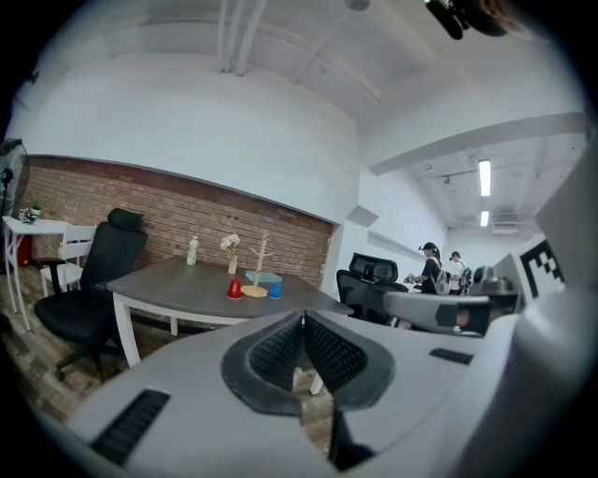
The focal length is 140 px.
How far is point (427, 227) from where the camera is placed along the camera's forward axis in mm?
2801

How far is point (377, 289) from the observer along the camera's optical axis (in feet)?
2.745

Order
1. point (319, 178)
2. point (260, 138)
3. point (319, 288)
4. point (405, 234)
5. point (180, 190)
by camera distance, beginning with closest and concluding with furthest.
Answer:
point (180, 190)
point (260, 138)
point (319, 178)
point (319, 288)
point (405, 234)

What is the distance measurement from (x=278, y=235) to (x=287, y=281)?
47.0 centimetres

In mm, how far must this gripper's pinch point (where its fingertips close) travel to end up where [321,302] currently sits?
811

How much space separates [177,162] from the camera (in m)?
0.855

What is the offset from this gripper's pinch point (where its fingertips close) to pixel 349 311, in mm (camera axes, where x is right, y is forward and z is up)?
(284, 642, -374)

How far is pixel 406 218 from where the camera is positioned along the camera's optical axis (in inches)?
88.97

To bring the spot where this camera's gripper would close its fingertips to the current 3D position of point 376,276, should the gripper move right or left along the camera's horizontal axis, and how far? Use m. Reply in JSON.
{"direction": "right", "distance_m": 0.488}

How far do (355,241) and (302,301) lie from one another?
1.062m

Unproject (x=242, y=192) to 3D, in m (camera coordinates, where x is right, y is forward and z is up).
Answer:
(-0.514, 1.168, 0.412)

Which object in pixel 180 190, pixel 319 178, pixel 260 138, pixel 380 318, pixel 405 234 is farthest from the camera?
pixel 405 234

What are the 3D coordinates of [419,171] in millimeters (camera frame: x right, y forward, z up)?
(2540, 2313, 1453)

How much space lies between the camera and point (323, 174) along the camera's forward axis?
1.445 metres

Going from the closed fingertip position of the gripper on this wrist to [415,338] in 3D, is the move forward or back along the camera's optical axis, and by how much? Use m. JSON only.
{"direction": "back", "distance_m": 0.059}

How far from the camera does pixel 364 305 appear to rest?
955 mm

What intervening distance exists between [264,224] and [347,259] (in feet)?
3.138

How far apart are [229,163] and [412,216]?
3.161 metres

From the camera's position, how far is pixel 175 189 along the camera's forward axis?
3.157ft

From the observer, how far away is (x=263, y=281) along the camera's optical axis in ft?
3.256

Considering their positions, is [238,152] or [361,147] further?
[361,147]

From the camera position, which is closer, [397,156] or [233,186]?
[233,186]

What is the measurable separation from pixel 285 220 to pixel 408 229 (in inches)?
93.61

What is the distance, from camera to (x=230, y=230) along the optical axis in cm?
119.2

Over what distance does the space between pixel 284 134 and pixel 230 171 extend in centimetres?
68.0

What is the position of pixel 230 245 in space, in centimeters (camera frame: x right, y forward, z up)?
(-50.5, 95.6, -4.4)
